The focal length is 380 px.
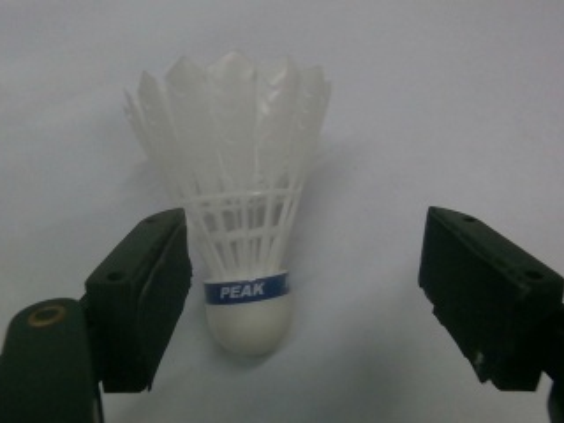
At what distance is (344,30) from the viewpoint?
17.9 centimetres

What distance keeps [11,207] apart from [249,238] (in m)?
0.091

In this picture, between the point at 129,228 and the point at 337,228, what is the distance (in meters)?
0.076

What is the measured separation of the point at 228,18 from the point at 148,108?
97 mm

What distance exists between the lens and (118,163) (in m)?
0.143

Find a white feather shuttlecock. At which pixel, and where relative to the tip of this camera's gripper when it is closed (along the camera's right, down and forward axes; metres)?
[247,256], offset (-0.015, 0.005, -0.006)

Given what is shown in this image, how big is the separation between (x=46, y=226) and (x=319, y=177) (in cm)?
10.2

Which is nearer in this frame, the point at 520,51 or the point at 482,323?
the point at 482,323

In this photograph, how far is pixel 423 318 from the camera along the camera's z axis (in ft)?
0.452

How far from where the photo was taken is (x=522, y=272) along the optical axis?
0.069m

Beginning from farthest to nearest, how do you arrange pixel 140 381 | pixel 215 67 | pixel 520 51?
pixel 520 51 → pixel 215 67 → pixel 140 381

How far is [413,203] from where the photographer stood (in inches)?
6.02

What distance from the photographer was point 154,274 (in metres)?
0.072

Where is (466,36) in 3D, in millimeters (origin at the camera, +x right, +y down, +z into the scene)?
(89, -85, 188)

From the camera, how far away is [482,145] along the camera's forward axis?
0.547 ft

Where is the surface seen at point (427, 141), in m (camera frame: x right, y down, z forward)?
(0.061, -0.029, 0.164)

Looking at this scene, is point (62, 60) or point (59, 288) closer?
point (59, 288)

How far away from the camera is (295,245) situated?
140 millimetres
